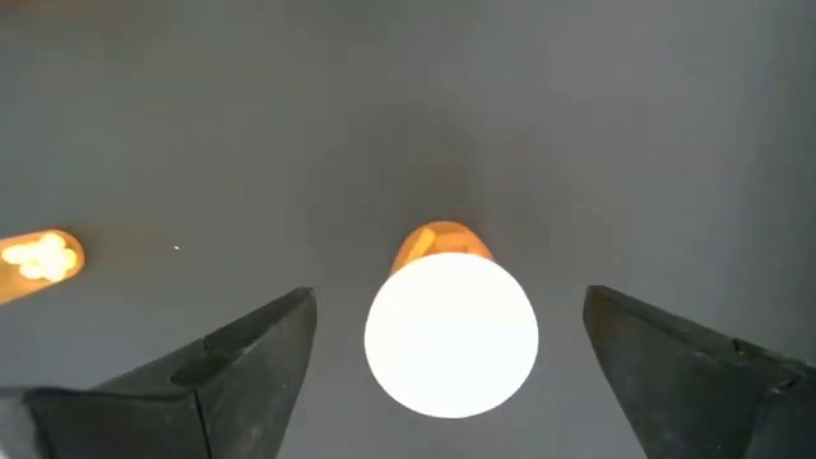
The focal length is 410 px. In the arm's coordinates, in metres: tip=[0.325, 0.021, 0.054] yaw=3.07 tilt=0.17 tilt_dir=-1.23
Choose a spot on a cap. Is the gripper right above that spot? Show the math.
Cap: at (449, 334)
Where the gripper would land: (449, 301)
Offset right in the image ≈ 0.001 m
Offset up in the image ≈ -0.008 m
Image right, in the arm's axes = (cos(yaw), sin(yaw)) = (cos(3.07), sin(3.07)) = (-0.997, 0.072)
Image up, in the arm's axes = (-sin(yaw), cos(yaw)) = (-0.072, -0.997)
Move = offset right * image right + offset up * image up = 0.001 * (-0.997, 0.072) + (-0.008) * (-0.072, -0.997) = (0.000, 0.008) m
Goal = tip + move = (0.325, 0.021) + (0.000, 0.008) = (0.325, 0.029) m
Length of the move = sqrt(0.000^2 + 0.008^2) = 0.008 m
Lined up (within 0.02 m)? 0.008 < 0.02, so yes
